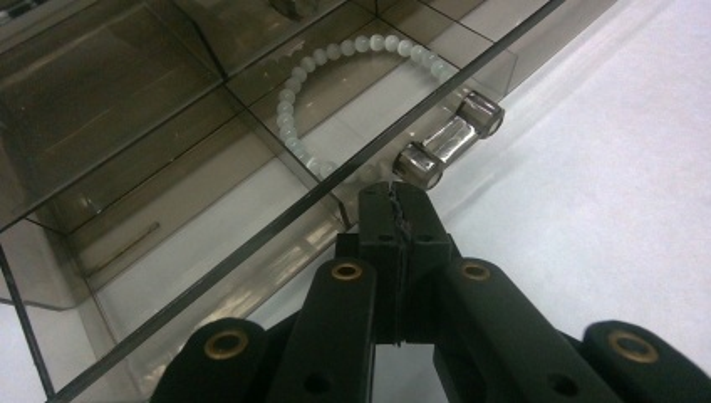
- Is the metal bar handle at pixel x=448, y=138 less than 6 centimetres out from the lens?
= no
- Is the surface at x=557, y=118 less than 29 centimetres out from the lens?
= yes
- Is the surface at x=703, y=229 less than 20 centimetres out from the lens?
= yes
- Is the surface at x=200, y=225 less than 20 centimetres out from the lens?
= yes
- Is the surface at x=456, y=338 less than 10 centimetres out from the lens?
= yes
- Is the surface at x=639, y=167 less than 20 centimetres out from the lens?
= yes
